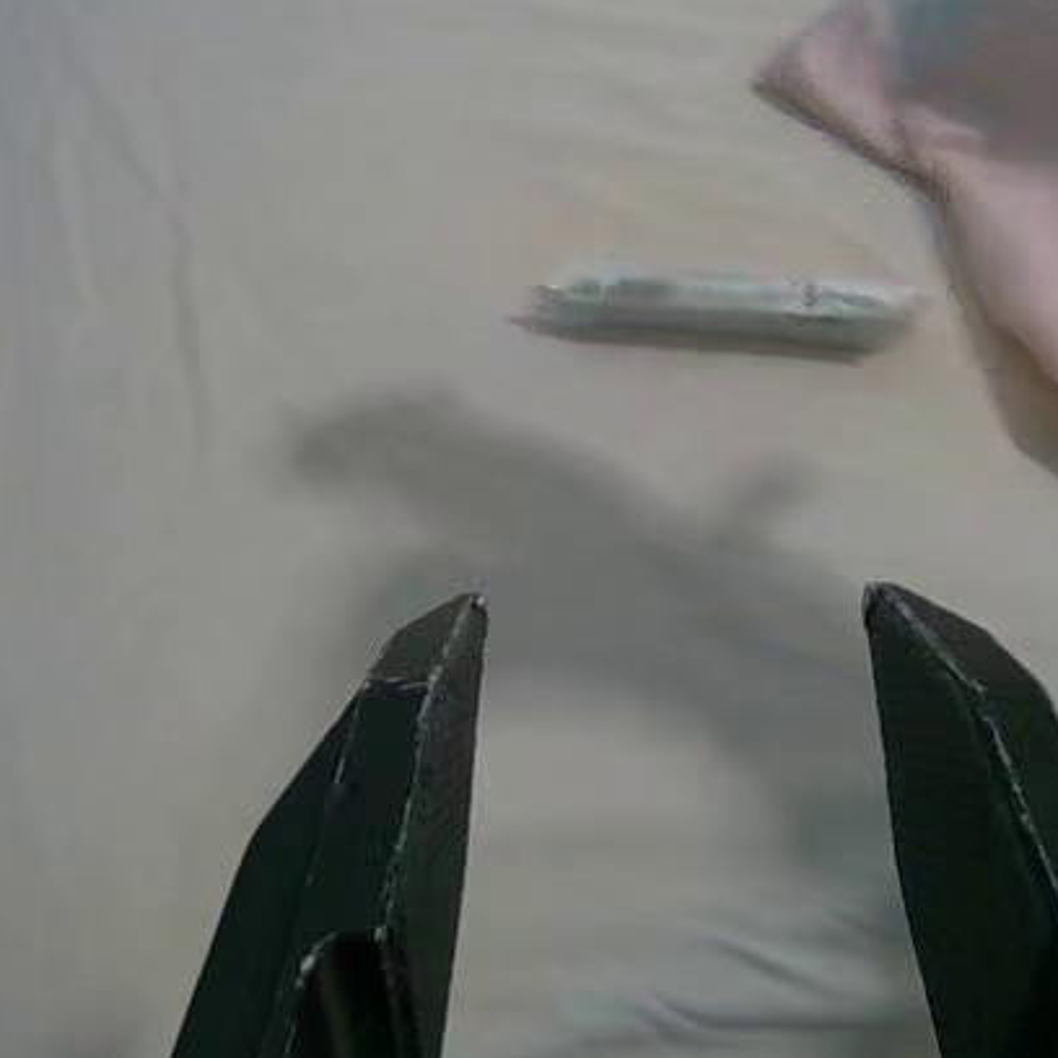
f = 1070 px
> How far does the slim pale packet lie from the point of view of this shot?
41 centimetres.
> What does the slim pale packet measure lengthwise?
14 centimetres.
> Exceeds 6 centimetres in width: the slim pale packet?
Nope.
